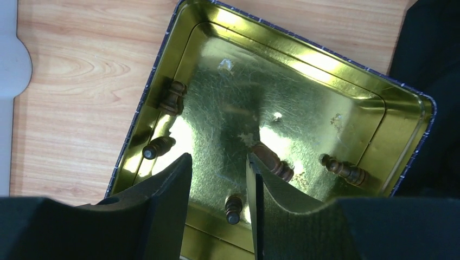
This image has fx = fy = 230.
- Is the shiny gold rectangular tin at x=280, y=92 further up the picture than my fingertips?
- yes
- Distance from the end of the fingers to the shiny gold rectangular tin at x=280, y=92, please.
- 8.1 cm
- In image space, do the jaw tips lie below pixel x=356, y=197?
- no
